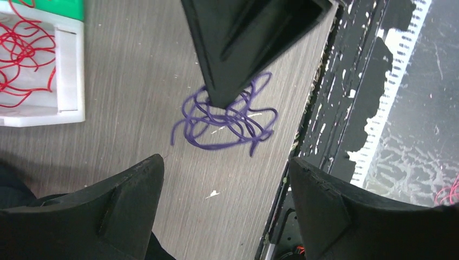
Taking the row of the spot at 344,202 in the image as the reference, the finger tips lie above it.
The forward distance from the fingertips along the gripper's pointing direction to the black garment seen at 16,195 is 0.02 metres.
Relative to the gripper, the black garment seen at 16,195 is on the left.
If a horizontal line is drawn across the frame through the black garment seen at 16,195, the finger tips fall above it.
